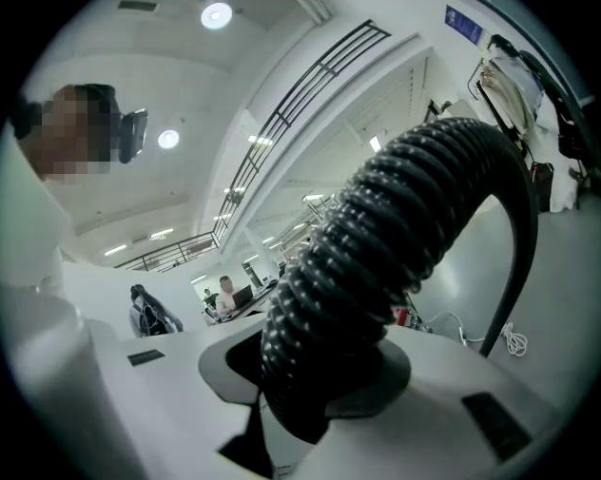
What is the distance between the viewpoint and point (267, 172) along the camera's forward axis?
279.7 cm

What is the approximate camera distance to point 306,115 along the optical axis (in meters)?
1.952

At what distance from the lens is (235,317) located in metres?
1.277

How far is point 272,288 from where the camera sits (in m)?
1.718
